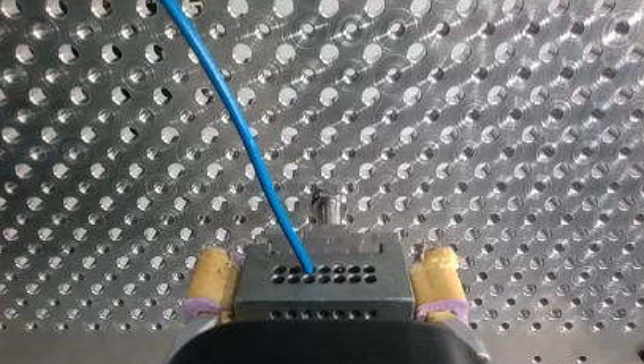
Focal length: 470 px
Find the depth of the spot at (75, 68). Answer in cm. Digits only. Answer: 22.7
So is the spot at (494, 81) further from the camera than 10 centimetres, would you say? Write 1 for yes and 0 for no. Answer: 1
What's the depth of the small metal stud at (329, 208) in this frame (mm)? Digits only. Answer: 254
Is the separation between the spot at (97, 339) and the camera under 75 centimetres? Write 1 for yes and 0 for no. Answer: 1
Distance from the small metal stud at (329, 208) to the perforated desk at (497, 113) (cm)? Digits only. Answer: 9.7
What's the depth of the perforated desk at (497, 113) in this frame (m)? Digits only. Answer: 0.238
